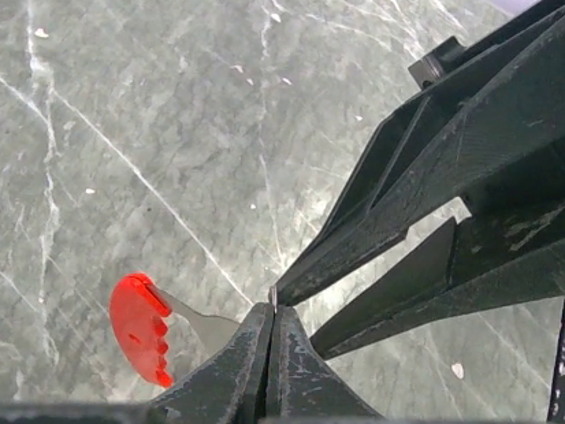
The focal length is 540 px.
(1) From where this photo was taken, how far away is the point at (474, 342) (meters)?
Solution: 0.371 meters
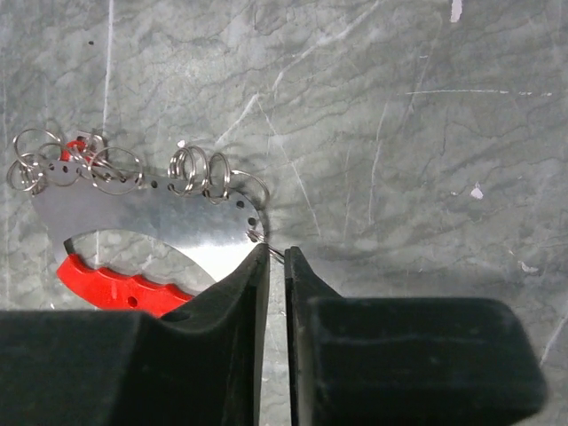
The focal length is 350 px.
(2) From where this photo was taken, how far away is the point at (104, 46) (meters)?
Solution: 0.174 meters
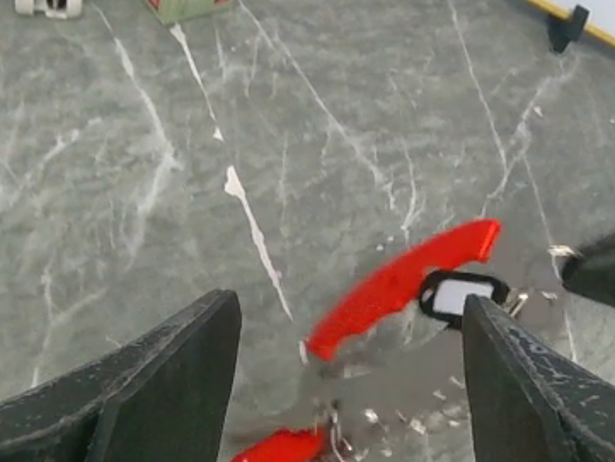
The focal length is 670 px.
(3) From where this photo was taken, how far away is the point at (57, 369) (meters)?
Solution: 0.307 meters
